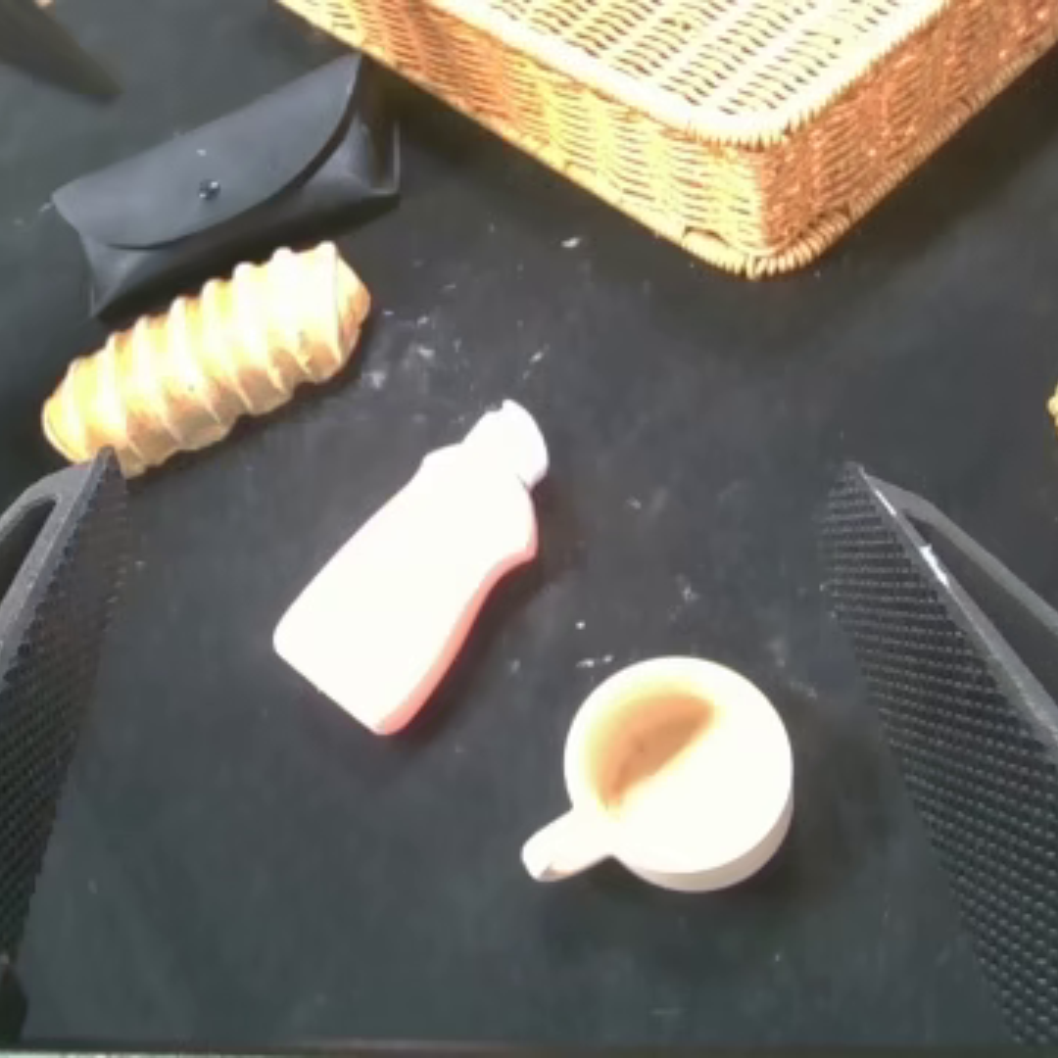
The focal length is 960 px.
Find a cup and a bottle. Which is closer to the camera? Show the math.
Cup: pixel (680, 753), depth ≈ 27.1 cm
Bottle: pixel (371, 630), depth ≈ 30.3 cm
Comparison: 27.1 < 30.3
Answer: cup
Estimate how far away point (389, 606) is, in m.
0.30
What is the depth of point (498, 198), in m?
0.41
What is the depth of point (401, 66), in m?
0.47
